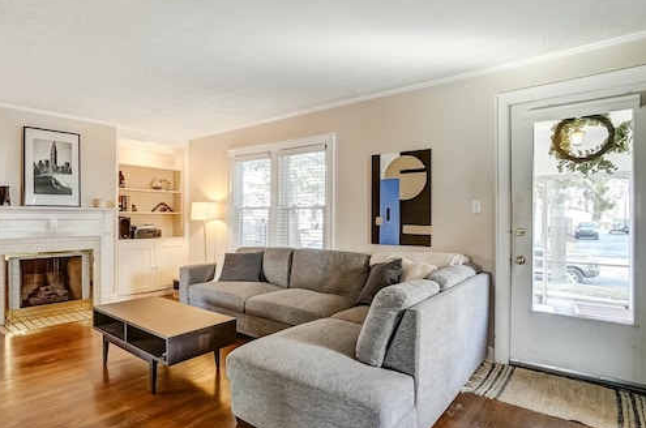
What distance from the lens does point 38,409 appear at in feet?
7.54

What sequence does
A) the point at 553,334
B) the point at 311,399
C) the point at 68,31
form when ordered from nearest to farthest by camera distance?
the point at 311,399, the point at 68,31, the point at 553,334

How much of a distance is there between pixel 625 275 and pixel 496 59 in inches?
72.2

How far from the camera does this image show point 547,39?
2873 mm

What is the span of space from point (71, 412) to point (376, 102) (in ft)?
11.9

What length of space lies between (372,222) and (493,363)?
161 cm

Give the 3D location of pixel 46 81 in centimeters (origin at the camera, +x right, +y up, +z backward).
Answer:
(-258, 123, -336)

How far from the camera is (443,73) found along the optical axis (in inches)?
137

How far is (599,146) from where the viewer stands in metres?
3.01

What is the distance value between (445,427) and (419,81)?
2.81 meters

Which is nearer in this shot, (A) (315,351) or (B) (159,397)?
(A) (315,351)

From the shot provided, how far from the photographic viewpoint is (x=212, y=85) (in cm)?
359

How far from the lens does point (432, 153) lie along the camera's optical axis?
3686 mm

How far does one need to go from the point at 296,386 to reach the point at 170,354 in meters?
1.07

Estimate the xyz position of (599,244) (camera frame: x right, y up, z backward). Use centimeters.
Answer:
(197, -22, -300)

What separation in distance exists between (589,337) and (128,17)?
12.6 feet

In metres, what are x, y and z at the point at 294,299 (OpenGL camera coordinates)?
(-0.27, -0.76, -3.49)

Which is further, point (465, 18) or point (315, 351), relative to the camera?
point (465, 18)

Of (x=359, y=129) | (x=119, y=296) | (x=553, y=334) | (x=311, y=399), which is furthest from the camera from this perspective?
(x=119, y=296)

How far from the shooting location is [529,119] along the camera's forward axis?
3249 mm

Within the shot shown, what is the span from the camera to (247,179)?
5228mm

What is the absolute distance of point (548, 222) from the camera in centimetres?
318

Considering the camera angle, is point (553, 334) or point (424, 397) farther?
point (553, 334)
